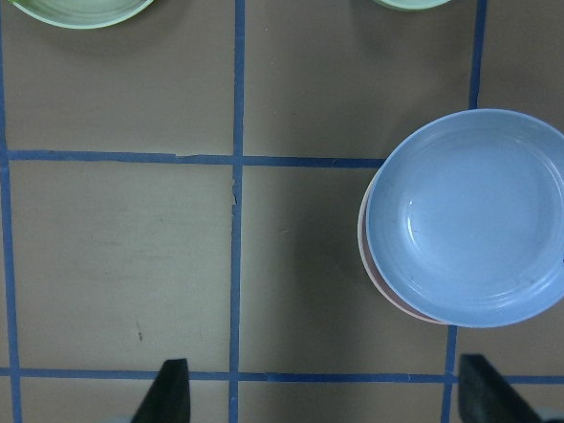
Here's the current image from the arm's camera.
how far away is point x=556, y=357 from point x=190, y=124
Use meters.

About 0.481 m.

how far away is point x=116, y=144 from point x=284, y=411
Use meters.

About 0.345 m.

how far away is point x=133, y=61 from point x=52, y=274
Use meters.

About 0.240 m.

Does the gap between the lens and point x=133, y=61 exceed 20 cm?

Yep.

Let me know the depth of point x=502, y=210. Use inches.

About 18.5 in from the camera.

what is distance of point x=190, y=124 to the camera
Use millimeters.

About 458 mm.

